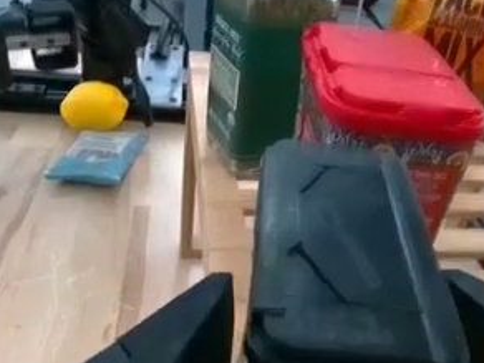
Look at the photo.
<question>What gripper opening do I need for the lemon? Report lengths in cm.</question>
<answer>6.9</answer>
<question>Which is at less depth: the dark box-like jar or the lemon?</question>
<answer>dark box-like jar</answer>
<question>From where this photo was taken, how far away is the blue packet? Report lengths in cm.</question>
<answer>51.9</answer>
